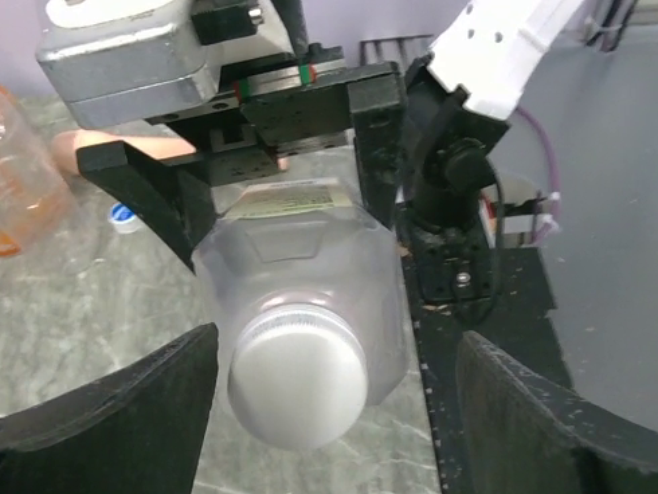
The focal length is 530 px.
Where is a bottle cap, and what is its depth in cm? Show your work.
Location: (128, 226)
Opposite edges: (111, 208), (135, 231)
Apparent size = √((135 - 111)² + (231 - 208)²) = 33 px
Actual size ≈ 3.4 cm
Distance from the camera = focal length · actual size / apparent size = 530 · 3.4 / 33 = 54.6 cm
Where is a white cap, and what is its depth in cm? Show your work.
Location: (298, 380)
Opposite edges: (297, 305), (297, 449)
Apparent size = 449 - 305 = 144 px
Actual size ≈ 4.0 cm
Distance from the camera = focal length · actual size / apparent size = 530 · 4.0 / 144 = 14.7 cm
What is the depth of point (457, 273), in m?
0.461
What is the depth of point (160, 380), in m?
0.107
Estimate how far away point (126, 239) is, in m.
0.501
